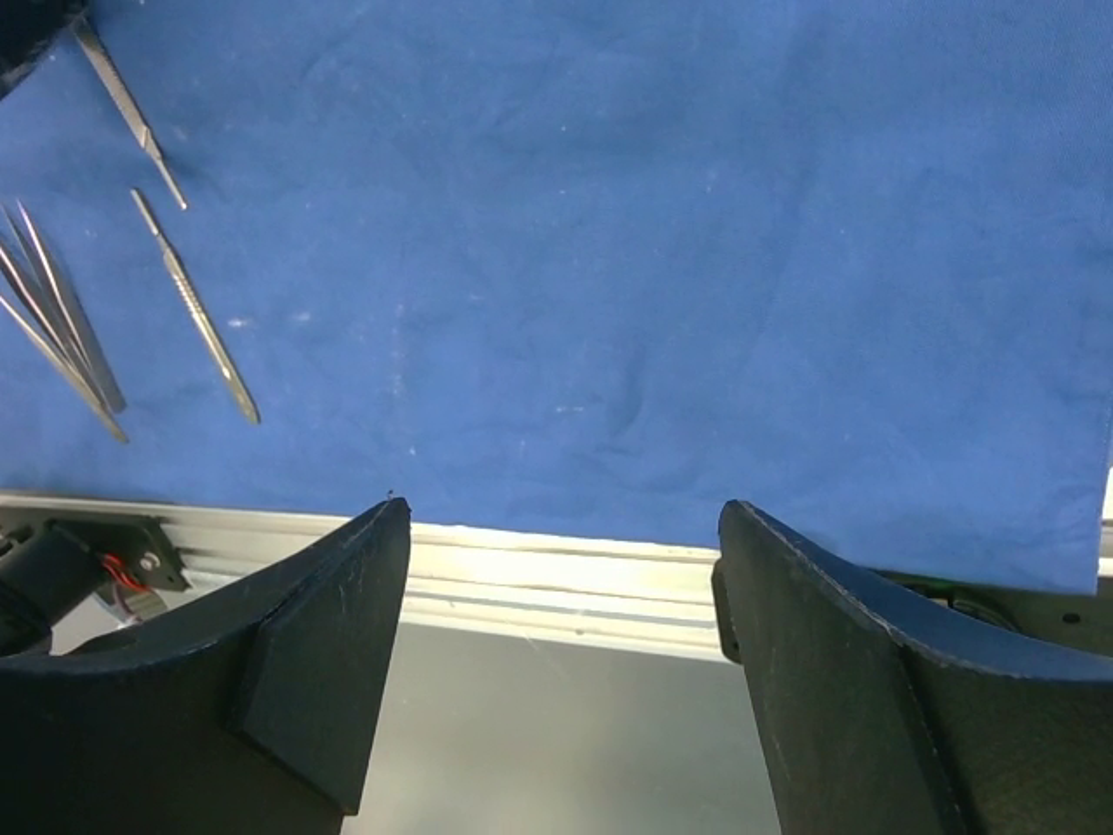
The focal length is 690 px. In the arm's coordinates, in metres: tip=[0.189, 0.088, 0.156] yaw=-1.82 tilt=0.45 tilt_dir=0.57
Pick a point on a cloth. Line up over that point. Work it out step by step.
Cloth: pixel (585, 268)
Where the gripper would land: (692, 283)
Offset right in the image ~ -0.043 m
Offset up in the image ~ 0.000 m
Image right, in the arm's axes = (cos(yaw), sin(yaw)) = (cos(-1.82), sin(-1.82)) = (-0.247, -0.969)
Image up, in the arm's axes = (-sin(yaw), cos(yaw)) = (0.969, -0.247)
Move = offset right * image right + offset up * image up = -0.043 * (-0.247, -0.969) + 0.000 * (0.969, -0.247) = (0.011, 0.042) m
New position = tip + move = (0.189, 0.088) + (0.011, 0.042) = (0.200, 0.130) m
Length of the move = sqrt(0.011**2 + 0.042**2) = 0.043 m
Already lined up (within 0.02 m)? 0.043 >= 0.02, so no
